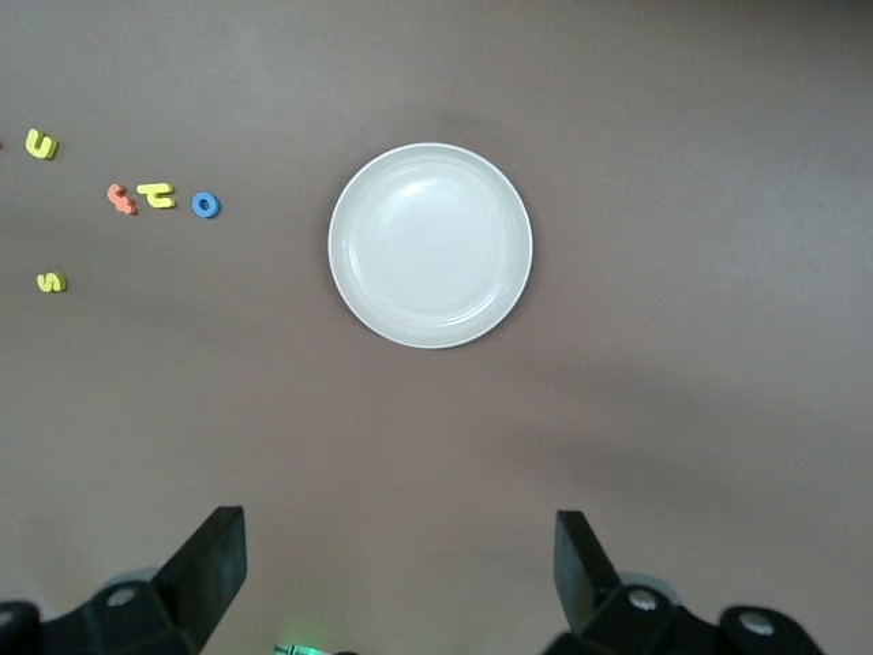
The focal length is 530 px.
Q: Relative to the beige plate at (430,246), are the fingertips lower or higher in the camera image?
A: Lower
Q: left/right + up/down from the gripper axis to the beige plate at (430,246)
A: 0.5 centimeters to the right and 10.0 centimeters up
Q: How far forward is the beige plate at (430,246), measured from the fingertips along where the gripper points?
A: About 38.2 centimeters
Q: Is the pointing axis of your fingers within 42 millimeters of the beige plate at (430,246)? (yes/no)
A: No
